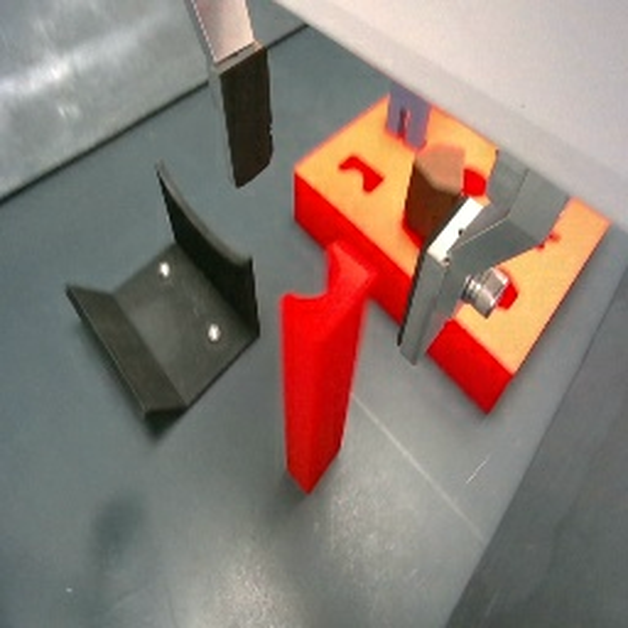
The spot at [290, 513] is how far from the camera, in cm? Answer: 26.9
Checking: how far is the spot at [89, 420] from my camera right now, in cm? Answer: 29.7
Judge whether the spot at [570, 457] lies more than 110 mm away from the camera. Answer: yes
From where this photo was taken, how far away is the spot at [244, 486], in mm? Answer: 277
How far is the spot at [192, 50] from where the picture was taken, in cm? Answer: 50.4
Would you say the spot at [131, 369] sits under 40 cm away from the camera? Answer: yes
